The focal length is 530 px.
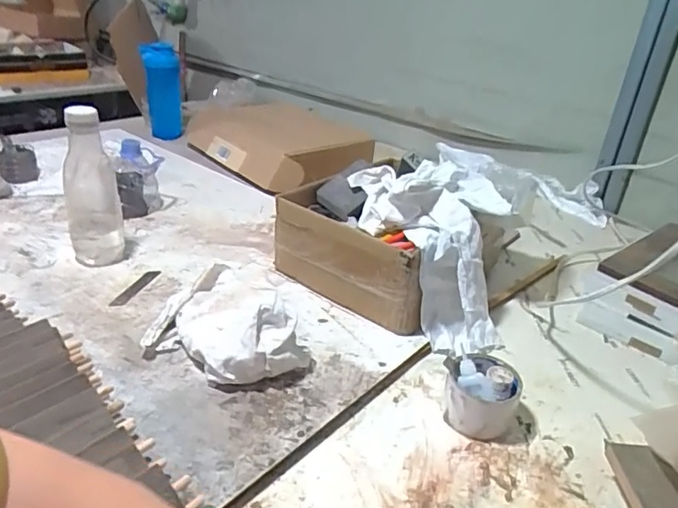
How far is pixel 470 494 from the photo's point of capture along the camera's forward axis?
0.527 meters

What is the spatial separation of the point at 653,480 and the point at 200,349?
0.490 metres

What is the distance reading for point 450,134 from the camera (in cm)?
139.8

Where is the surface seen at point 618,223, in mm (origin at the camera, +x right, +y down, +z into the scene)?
(572, -63, 1072)

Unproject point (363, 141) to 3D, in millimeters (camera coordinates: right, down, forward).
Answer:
(54, -252, 1187)

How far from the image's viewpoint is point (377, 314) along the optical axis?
74.4 cm

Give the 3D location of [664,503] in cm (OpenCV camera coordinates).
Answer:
(29.9, 22.9, 48.1)

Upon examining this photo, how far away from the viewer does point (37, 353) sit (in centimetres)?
57.9

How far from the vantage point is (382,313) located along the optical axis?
73.8cm

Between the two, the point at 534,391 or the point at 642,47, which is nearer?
the point at 534,391

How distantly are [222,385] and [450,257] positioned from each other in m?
0.327

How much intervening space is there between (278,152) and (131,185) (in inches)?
12.42

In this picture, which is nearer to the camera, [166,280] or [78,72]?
[166,280]

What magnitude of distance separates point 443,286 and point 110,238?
1.700 feet

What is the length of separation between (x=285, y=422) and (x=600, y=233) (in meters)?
0.771

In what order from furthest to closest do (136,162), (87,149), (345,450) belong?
(136,162) → (87,149) → (345,450)

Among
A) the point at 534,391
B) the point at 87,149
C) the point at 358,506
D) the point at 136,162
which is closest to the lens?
the point at 358,506

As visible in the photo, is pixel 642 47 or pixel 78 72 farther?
pixel 78 72

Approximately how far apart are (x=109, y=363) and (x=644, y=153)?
3.085ft

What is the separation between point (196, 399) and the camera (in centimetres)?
59.4

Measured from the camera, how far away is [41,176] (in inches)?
47.69

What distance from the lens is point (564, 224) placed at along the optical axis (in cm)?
105.0

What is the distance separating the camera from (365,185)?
0.821 meters
